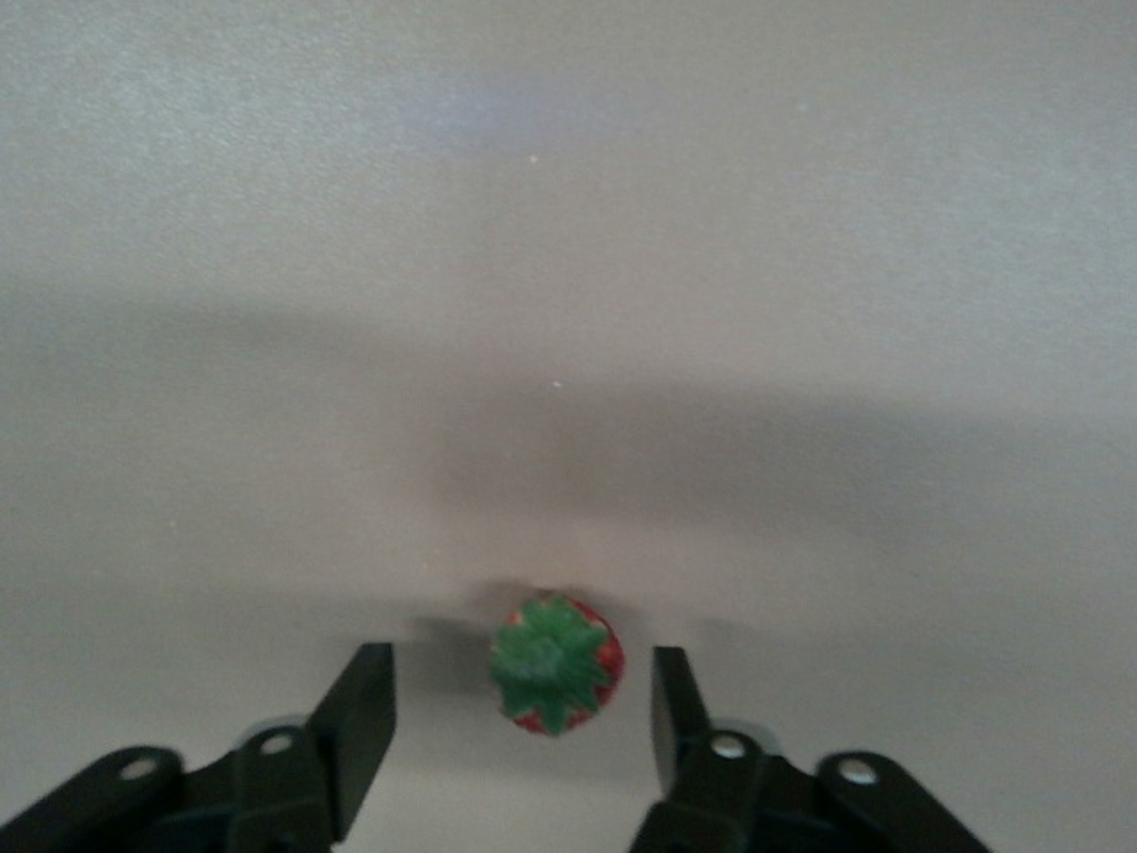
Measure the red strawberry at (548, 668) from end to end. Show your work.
Physical size ≈ 3.2 cm
Endpoints: (504, 713), (600, 617)
Size in pixels = sqrt((600 - 504)^2 + (713 - 617)^2) = 136 px
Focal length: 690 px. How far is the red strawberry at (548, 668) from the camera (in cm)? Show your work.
Distance = focal length * physical size / size in pixels = 690 * 3.2 / 136 = 16.2 cm
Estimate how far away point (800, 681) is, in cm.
18.3
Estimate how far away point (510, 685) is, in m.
0.160
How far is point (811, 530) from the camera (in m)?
0.174
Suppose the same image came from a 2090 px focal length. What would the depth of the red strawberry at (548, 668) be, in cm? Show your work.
Distance = focal length * physical size / size in pixels = 2090 * 3.2 / 136 = 49.2 cm
